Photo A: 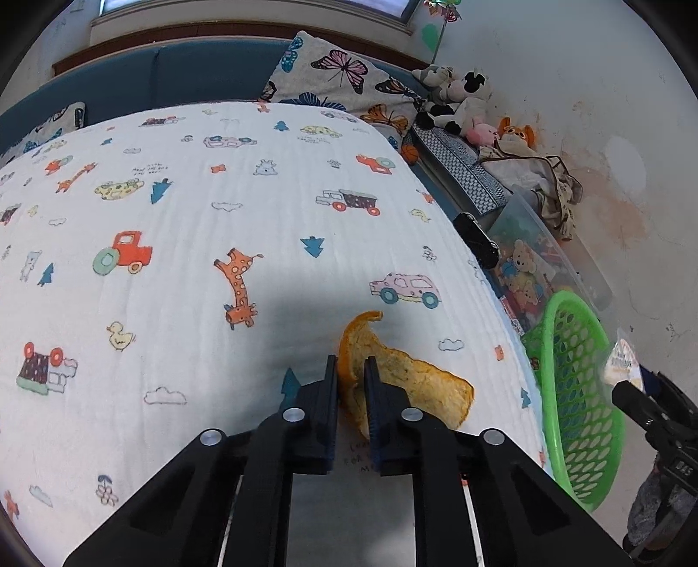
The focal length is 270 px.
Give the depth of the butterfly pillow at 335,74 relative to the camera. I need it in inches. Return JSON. {"estimate_in": 27}
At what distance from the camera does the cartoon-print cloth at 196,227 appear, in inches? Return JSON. {"estimate_in": 6}
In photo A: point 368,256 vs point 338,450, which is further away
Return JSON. {"estimate": "point 368,256"}
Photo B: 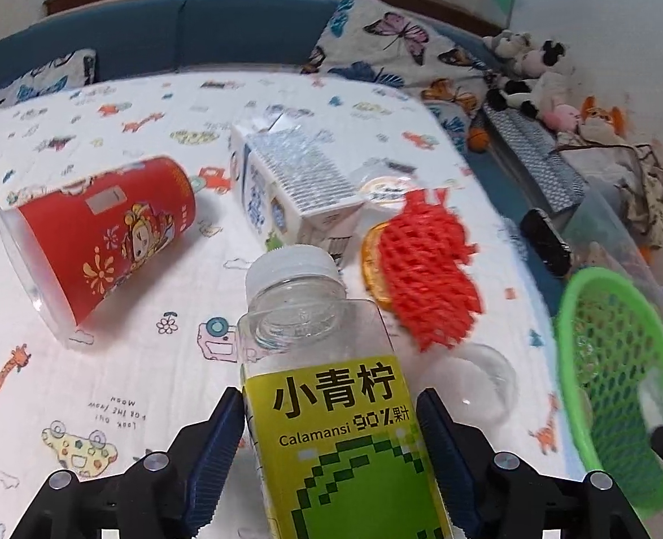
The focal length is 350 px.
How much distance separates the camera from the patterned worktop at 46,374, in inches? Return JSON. {"estimate_in": 6}
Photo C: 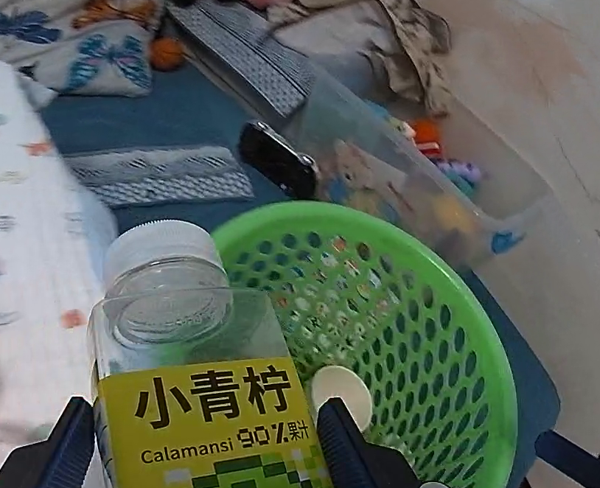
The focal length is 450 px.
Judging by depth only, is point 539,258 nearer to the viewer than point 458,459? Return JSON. {"estimate": false}
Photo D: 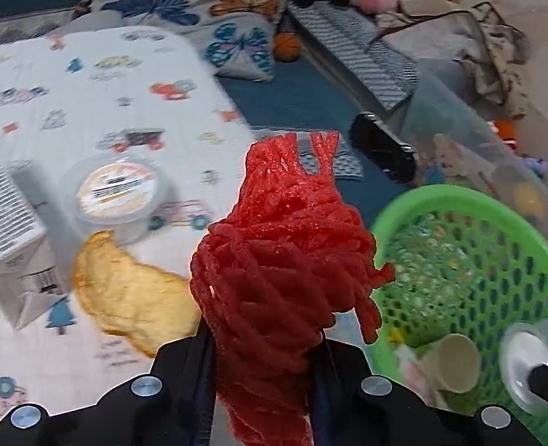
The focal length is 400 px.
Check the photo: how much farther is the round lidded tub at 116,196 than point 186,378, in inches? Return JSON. {"estimate_in": 6}
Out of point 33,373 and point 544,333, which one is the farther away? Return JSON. {"estimate": "point 544,333"}
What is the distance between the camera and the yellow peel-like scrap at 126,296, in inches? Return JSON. {"estimate_in": 9}
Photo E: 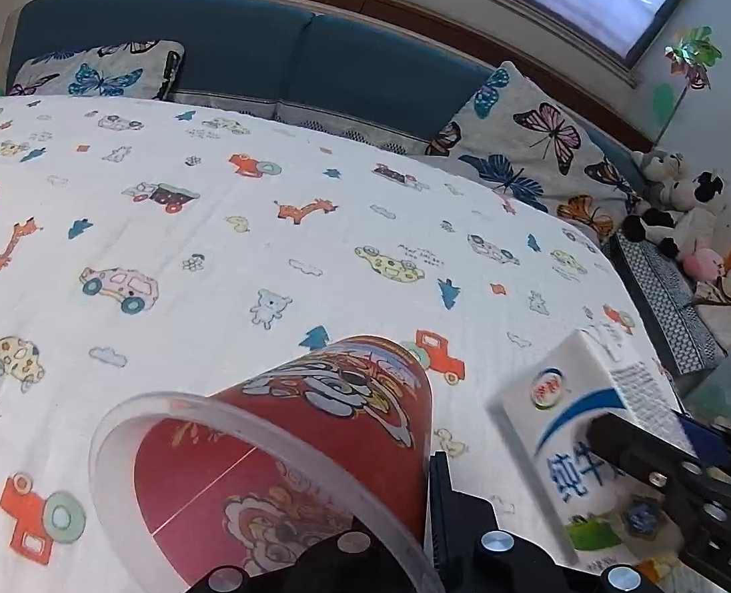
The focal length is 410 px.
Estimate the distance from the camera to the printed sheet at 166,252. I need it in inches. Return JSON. {"estimate_in": 9}
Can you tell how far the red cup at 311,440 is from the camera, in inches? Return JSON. {"estimate_in": 3}
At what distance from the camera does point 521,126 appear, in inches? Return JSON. {"estimate_in": 37}
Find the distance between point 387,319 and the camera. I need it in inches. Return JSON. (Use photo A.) {"estimate_in": 6}
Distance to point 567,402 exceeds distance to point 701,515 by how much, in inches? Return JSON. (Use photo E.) {"estimate_in": 3}
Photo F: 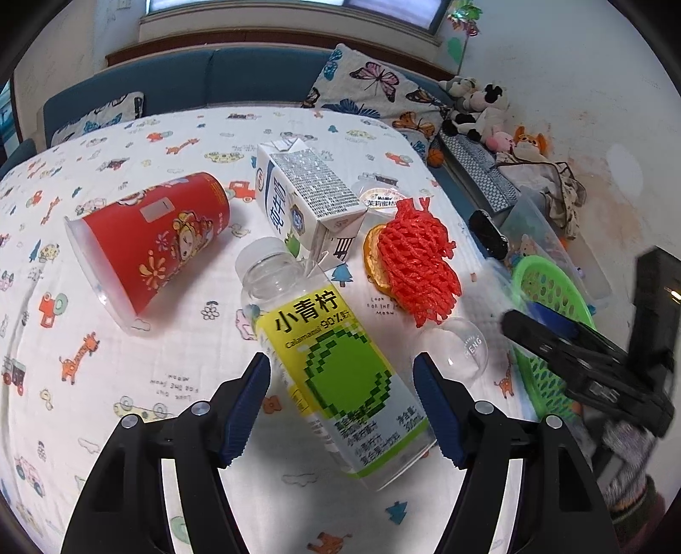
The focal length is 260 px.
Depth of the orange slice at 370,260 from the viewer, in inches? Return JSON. {"estimate_in": 8}
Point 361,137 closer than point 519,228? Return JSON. {"estimate": true}
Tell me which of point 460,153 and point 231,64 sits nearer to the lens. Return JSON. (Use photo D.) {"estimate": "point 460,153"}
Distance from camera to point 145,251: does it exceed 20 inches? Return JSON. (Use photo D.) {"estimate": false}
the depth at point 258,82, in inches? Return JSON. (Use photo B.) {"estimate_in": 16}
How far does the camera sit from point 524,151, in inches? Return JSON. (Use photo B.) {"estimate_in": 37}
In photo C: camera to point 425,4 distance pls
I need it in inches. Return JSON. {"estimate_in": 34}
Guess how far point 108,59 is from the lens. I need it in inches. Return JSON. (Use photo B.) {"estimate_in": 34}
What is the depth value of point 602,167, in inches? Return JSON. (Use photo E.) {"estimate_in": 40}
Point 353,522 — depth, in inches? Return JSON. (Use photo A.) {"estimate_in": 4}
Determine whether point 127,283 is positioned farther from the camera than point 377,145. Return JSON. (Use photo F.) {"estimate": false}
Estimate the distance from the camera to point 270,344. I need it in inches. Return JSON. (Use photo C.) {"estimate_in": 4}
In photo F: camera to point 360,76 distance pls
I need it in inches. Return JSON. {"estimate_in": 31}
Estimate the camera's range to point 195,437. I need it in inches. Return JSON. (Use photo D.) {"estimate_in": 3}
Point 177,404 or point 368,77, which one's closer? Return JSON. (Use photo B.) {"estimate": "point 177,404"}
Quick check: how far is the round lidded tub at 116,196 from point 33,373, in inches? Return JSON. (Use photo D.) {"estimate_in": 5}
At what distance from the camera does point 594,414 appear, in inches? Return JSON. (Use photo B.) {"estimate_in": 14}
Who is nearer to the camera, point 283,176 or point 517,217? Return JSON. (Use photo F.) {"estimate": "point 283,176"}
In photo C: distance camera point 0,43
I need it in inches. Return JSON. {"estimate_in": 30}
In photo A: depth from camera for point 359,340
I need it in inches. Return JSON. {"estimate_in": 5}
